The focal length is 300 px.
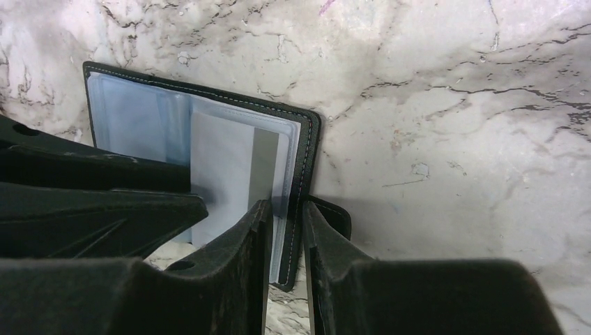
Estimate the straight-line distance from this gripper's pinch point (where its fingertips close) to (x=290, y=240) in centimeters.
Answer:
2.1

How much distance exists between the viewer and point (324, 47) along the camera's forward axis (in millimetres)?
125

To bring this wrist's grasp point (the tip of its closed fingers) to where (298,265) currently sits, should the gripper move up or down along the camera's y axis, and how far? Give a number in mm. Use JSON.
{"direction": "down", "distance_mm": 34}

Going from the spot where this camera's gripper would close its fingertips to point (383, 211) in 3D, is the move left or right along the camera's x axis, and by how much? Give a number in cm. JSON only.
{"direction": "right", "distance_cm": 4.4}

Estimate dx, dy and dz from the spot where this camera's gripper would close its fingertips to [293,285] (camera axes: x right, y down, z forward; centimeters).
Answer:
(0.3, 4.7, 2.3)

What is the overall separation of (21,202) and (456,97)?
6.46 inches

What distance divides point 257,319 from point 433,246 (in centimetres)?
8.1

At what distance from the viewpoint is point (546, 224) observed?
110 millimetres

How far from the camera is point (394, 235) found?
0.451 feet

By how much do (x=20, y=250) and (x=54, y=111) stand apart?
0.511 ft

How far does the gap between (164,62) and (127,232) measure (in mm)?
92

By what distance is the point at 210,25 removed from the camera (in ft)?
0.477

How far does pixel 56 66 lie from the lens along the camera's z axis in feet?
0.682

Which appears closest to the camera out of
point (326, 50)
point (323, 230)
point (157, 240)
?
point (323, 230)

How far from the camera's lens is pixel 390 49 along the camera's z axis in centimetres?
11.5

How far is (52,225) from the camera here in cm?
11.5

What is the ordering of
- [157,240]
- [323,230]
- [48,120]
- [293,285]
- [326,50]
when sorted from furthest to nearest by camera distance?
[48,120]
[293,285]
[157,240]
[326,50]
[323,230]

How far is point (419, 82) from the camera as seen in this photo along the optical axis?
4.49 inches

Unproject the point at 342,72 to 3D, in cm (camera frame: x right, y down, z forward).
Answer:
(1.9, -4.0, 12.5)

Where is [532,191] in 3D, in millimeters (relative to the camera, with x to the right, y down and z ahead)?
(86, 8, 109)

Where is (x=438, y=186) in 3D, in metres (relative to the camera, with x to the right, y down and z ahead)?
(0.058, 0.007, 0.123)

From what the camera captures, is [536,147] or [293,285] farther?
[293,285]

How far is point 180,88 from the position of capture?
0.526 feet

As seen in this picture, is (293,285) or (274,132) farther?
(293,285)

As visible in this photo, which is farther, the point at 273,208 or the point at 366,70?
the point at 273,208

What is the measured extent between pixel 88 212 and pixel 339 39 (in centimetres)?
12.3
